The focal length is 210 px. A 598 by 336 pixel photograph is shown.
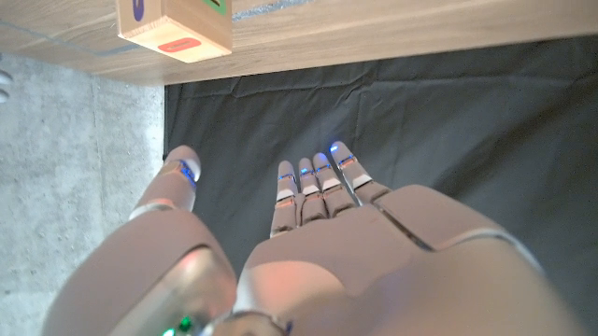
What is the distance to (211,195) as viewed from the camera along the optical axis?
2.635 feet

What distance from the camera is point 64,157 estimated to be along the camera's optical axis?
2.088ft

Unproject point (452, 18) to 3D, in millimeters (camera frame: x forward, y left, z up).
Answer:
(346, -264, 238)

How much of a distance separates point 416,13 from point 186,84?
75.3 centimetres

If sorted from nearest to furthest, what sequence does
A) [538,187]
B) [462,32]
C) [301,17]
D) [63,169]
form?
[301,17]
[462,32]
[538,187]
[63,169]

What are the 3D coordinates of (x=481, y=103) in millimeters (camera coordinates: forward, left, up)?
(468, -422, 146)

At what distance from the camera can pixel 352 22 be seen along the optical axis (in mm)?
360

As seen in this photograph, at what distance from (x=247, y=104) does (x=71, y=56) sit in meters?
0.42

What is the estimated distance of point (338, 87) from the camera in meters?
0.57

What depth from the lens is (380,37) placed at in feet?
1.34

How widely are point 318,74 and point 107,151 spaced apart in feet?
2.51

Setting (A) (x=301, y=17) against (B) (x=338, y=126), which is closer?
(A) (x=301, y=17)

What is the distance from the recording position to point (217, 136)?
753 millimetres

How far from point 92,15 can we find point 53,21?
0.09 metres

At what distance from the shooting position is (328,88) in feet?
1.90

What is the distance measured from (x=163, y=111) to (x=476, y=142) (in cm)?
104.6

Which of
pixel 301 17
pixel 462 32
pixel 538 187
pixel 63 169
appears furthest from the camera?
pixel 63 169

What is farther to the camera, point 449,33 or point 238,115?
point 238,115

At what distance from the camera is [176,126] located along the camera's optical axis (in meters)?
0.84

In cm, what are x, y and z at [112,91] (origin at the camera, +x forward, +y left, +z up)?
(69.9, 61.1, 25.2)

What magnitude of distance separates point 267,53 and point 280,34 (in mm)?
95

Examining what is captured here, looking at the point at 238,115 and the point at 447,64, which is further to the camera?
the point at 238,115

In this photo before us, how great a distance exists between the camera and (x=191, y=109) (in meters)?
0.79
